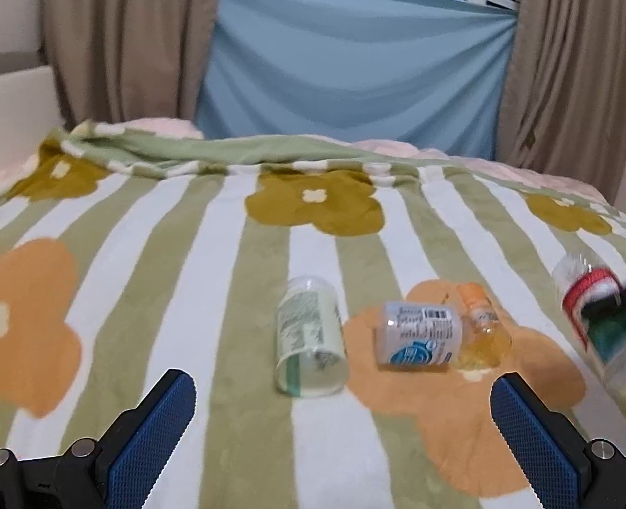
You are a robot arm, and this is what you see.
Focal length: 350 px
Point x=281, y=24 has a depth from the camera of 96.3 centimetres.
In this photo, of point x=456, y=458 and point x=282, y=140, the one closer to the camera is point x=456, y=458.
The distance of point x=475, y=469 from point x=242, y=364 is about 24.3 centimetres.
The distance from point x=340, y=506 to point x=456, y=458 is 10.6 centimetres.
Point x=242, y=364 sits 34.3 centimetres from the camera.
